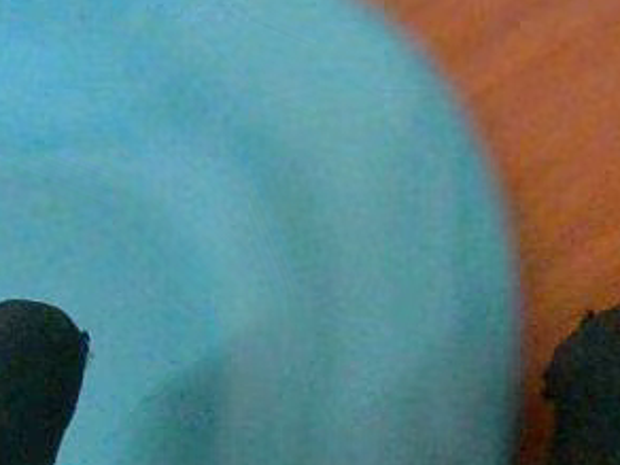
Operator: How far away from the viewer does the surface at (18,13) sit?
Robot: 19.5 cm, roughly.
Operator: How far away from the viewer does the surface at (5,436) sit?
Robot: 7.7 cm, roughly.
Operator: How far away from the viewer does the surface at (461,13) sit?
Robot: 20.8 cm, roughly.
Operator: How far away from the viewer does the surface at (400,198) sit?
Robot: 13.3 cm, roughly.
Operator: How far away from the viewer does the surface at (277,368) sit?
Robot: 12.9 cm, roughly.
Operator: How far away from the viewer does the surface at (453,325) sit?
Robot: 11.6 cm, roughly.
